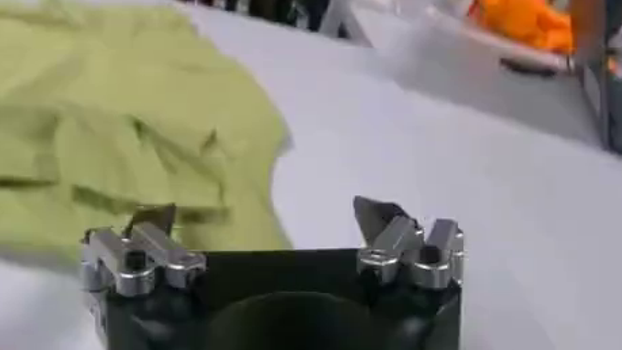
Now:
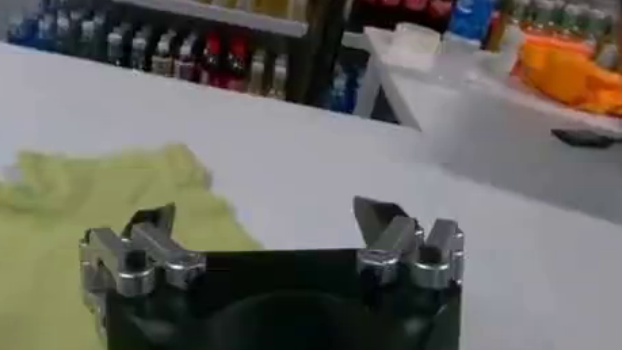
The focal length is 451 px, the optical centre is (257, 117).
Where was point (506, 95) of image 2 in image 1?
[462, 30]
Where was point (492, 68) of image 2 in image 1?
[450, 7]
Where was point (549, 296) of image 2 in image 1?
[487, 186]
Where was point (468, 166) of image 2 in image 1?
[420, 82]
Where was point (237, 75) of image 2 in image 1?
hidden
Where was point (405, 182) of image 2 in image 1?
[358, 90]
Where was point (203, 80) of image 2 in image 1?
out of view
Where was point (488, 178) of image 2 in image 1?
[438, 93]
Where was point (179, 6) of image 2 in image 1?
out of view
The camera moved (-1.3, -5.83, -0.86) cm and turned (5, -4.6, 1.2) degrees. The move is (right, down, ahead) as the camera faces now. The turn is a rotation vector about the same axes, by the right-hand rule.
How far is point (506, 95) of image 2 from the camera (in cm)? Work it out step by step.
Same point in image 1: (462, 30)
Lens distortion: small
Corrected for the turn = (462, 30) rotated by (-5, 4.6, -1.2) degrees = (503, 63)
Shift in y = 63 − 95 = -32 px
Pixels from centre = 63 − 117 = -54 px
Depth = (focal length × move down − pixels from centre × move ahead) ÷ shift = (451 × (-5.83) − (-54) × (-0.86)) ÷ (-32) = (-2629.33 − 46.44) ÷ (-32) = -2675.77 ÷ (-32) = 83.6 cm
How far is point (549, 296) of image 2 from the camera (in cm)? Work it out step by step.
Same point in image 1: (487, 186)
Lens distortion: small
Corrected for the turn = (487, 186) rotated by (-5, 4.6, -1.2) degrees = (541, 226)
Shift in y = 226 − 296 = -70 px
Pixels from centre = 226 − 117 = 109 px
Depth = (focal length × move down − pixels from centre × move ahead) ÷ shift = (451 × (-5.83) − 109 × (-0.86)) ÷ (-70) = (-2629.33 − (-93.74)) ÷ (-70) = -2535.59 ÷ (-70) = 36.2 cm
